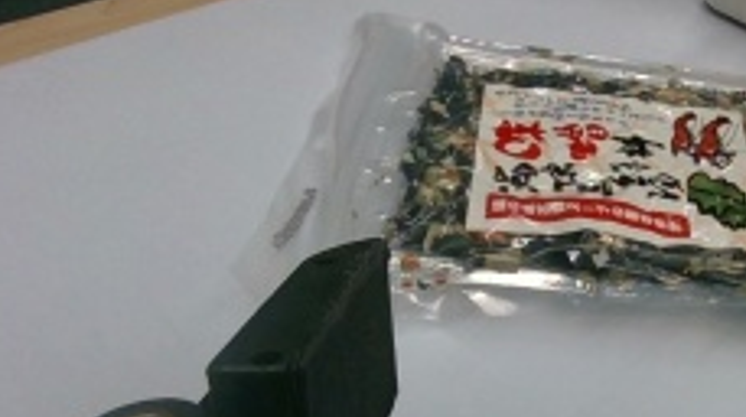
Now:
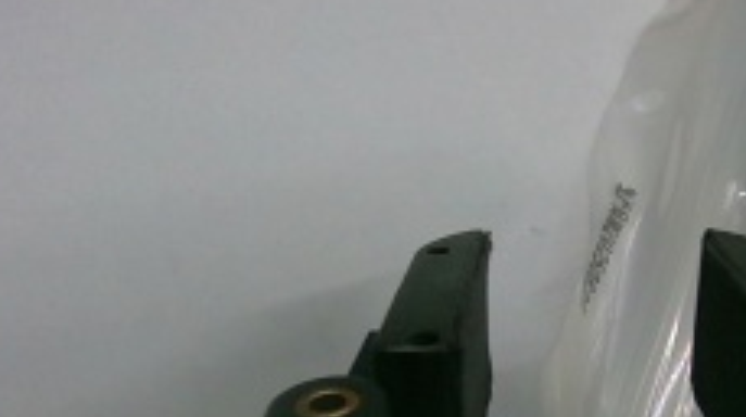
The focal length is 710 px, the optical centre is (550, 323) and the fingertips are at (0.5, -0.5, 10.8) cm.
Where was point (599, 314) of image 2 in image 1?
[290, 248]
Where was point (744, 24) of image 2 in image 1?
[371, 78]
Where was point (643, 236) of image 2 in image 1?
[319, 208]
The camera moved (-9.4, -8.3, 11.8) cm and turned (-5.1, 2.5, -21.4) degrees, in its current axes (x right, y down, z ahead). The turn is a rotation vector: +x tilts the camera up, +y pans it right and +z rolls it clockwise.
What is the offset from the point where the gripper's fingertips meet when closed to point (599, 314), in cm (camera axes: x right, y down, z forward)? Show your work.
Same point in image 1: (290, 248)
Lens distortion: small
Without the rotation = (290, 248) rotated by (5.1, -2.5, 21.4) degrees = (309, 84)
Disparity in x = 309 − 599 = -290 px
Pixels from centre = 309 − 550 = -241 px
Depth = (focal length × move right − pixels from centre × move ahead) / disparity = (710 × (-9.4) − (-241) × 11.8) / (-290) = (-6674 − (-2843.8)) / (-290) = -3830.2 / (-290) = 13.2 cm
Right of the camera = (x − centre x) × depth / focal length = (599 − 550) × 13.2 / 710 = 0.9 cm
Down from the camera = (y − centre y) × depth / focal length = (314 − 323) × 13.2 / 710 = -0.2 cm
Offset = (right, down, depth) − fingertips = (0.9, -0.2, 13.2) − (0.5, -0.5, 10.8) = (0.4, 0.3, 2.4) cm
Between the fingers? no
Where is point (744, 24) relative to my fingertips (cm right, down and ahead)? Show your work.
Same point in image 1: (371, 78)
Lens distortion: small
Without the rotation = (371, 78) rotated by (5.1, -2.5, 21.4) degrees = (450, -54)
Disparity in x = 450 − 744 = -294 px
Pixels from centre = 450 − 550 = -100 px
Depth = (focal length × move right − pixels from centre × move ahead) / disparity = (710 × (-9.4) − (-100) × 11.8) / (-294) = (-6674 − (-1180)) / (-294) = -5494 / (-294) = 18.7 cm
Right of the camera = (x − centre x) × depth / focal length = (744 − 550) × 18.7 / 710 = 5.1 cm
Down from the camera = (y − centre y) × depth / focal length = (24 − 323) × 18.7 / 710 = -7.9 cm
Offset = (right, down, depth) − fingertips = (5.1, -7.9, 18.7) − (0.5, -0.5, 10.8) = (4.6, -7.4, 7.9) cm
Between the fingers? no
